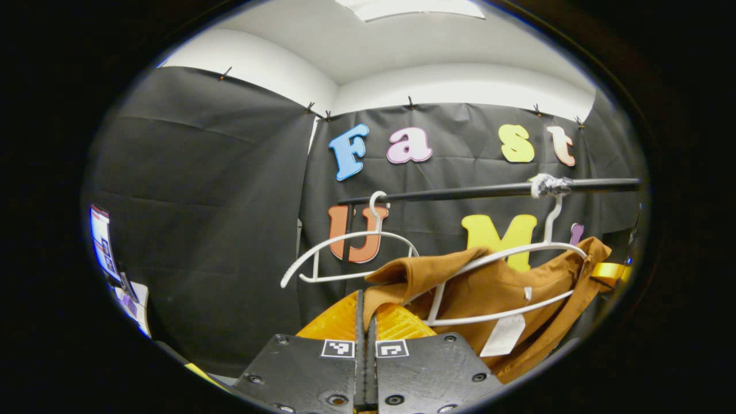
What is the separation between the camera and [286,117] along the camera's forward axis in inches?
30.92

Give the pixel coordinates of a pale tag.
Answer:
(505, 335)

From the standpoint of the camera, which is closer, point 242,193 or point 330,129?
point 242,193

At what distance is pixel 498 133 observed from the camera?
0.64 meters

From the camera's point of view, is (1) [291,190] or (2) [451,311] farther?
(1) [291,190]

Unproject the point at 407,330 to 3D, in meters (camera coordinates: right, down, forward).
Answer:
(0.022, 0.077, 0.082)

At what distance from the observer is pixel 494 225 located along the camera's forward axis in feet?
1.97

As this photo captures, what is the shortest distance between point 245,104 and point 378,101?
1.04m

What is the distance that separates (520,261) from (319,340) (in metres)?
0.78

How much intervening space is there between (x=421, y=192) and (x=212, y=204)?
726mm

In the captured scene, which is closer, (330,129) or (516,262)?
(516,262)

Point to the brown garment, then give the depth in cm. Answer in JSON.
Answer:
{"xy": [494, 287], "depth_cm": 14.4}

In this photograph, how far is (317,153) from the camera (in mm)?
953

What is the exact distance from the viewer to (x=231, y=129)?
1.799 feet

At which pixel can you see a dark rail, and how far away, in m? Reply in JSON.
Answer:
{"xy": [460, 192], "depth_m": 0.226}

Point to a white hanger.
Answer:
(506, 253)

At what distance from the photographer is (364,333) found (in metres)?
0.08

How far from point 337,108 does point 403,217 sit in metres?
1.32

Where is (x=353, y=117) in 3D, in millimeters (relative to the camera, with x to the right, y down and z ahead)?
(-86, -655, 988)

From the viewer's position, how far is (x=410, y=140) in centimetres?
83.0

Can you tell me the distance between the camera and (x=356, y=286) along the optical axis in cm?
75.1
